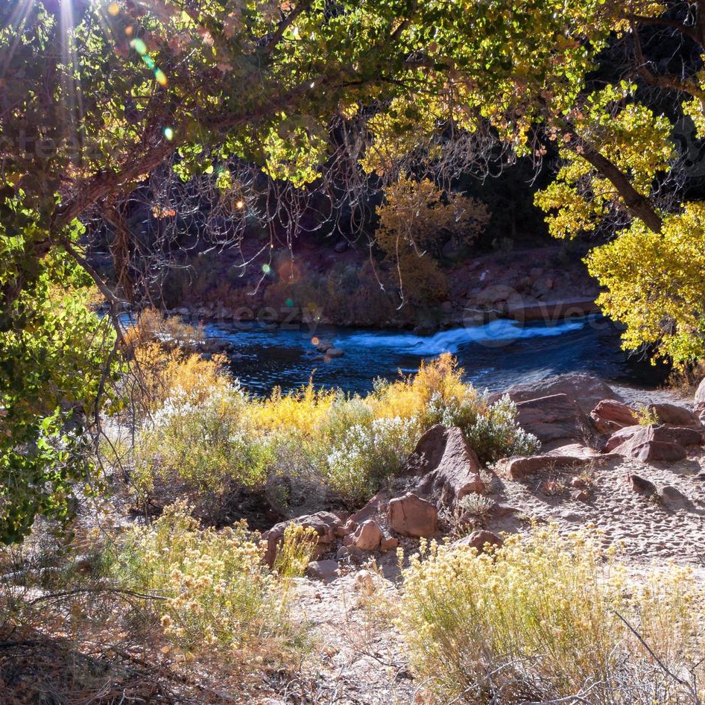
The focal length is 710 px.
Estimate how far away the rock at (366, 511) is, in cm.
578.1
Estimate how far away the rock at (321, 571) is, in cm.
496.5
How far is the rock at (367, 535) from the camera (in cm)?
527.0
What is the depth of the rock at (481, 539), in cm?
452.7
